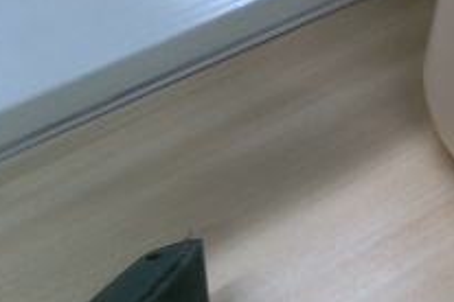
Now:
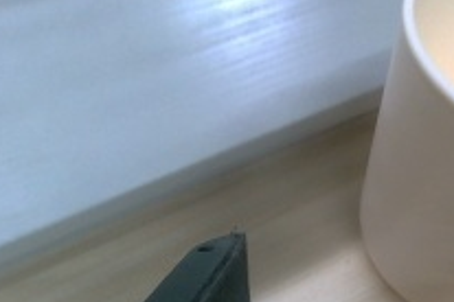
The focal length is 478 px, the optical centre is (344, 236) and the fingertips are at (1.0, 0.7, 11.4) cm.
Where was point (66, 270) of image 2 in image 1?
[22, 187]
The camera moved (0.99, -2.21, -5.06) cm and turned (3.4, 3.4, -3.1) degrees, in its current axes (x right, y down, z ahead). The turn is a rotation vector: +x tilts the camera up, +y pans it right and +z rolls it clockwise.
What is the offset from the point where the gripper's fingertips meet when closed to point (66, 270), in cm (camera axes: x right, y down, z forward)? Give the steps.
Match in image 1: (22, 187)
Lens distortion: small
With the camera's turn undone = (22, 187) rotated by (-3.4, -3.4, 3.1) degrees = (-17, 195)
Disparity in x = -17 - 66 = -83 px
Pixels from centre = -17 - 344 = -361 px
Depth = (focal length * move right - pixels from centre * move ahead) / disparity = (478 * 0.99 - (-361) * (-5.06)) / (-83) = (473.22 - 1826.66) / (-83) = -1353.44 / (-83) = 16.3 cm
Right of the camera = (x - centre x) * depth / focal length = (66 - 344) * 16.3 / 478 = -9.5 cm
Down from the camera = (y - centre y) * depth / focal length = (270 - 236) * 16.3 / 478 = 1.2 cm
From the fingertips = (right, down, depth) - fingertips = (-9.5, 1.2, 16.3) - (1.0, 0.7, 11.4) = (-10.5, 0.5, 4.9) cm
Between the fingers? no
